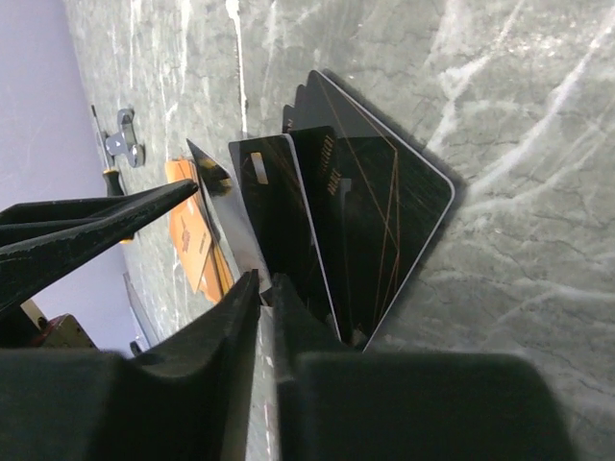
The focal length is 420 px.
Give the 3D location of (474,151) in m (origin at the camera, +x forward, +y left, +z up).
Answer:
(0.082, -0.032, 0.015)

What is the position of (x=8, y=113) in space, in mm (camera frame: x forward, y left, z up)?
(536, 407, 159)

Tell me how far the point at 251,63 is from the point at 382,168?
0.073m

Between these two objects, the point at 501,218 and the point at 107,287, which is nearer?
the point at 501,218

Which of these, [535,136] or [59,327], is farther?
[59,327]

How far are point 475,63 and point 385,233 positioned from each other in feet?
0.144

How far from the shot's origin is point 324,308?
0.142 m

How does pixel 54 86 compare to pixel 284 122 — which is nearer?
pixel 284 122

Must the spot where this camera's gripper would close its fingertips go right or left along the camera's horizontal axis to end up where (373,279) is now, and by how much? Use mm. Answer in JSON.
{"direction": "right", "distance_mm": 33}

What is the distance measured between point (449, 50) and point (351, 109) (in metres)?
0.029

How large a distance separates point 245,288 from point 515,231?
7.1cm

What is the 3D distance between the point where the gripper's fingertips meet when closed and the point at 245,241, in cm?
4.6

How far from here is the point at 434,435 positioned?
1.17 inches

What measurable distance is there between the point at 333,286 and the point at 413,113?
0.061 meters

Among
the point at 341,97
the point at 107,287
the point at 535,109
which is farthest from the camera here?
the point at 107,287

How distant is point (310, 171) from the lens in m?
0.125

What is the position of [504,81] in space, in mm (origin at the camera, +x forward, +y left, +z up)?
(73, -34, 26)

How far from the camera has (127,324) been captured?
2.585 feet

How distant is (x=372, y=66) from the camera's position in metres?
0.098

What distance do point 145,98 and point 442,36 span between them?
0.816 feet

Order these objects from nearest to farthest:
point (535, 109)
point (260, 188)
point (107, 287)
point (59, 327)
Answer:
point (535, 109), point (260, 188), point (59, 327), point (107, 287)

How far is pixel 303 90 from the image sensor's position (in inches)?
4.67

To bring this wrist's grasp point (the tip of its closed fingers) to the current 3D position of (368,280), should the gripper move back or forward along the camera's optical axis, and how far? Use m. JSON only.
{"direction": "back", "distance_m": 0.031}

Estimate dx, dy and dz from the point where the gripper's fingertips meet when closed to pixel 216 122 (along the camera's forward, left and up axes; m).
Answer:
(0.037, 0.026, 0.067)

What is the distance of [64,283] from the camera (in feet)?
2.242

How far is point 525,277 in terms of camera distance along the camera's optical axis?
0.080 meters

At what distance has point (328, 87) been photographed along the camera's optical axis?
10.9cm
